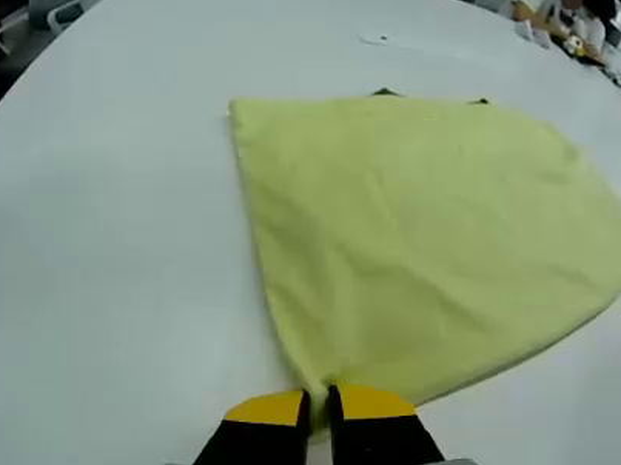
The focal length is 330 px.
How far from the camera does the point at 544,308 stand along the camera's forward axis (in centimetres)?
14.9

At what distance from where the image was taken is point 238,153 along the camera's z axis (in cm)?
19.4

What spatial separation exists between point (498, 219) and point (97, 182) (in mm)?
253

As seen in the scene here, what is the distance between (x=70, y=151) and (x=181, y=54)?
15.9cm

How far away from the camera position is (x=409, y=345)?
0.428 ft

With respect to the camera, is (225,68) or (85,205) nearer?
(85,205)

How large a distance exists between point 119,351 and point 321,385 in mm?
88

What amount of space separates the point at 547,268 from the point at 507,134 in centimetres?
14.6

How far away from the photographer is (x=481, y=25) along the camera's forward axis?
0.60m

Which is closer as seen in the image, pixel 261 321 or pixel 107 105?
pixel 261 321

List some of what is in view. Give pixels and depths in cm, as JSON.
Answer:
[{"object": "matte white round table", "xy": [85, 259], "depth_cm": 14.0}, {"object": "yellow garment", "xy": [424, 236], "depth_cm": 16.6}]

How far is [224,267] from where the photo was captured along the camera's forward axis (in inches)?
5.87

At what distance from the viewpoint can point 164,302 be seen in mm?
134

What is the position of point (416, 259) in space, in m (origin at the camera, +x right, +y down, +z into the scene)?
(0.053, 0.013, 0.156)

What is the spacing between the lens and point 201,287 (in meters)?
0.14

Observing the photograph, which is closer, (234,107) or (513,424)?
(513,424)

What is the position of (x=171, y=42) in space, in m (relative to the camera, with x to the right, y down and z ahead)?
(-0.155, -0.216, 0.299)

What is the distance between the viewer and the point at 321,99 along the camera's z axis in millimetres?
243
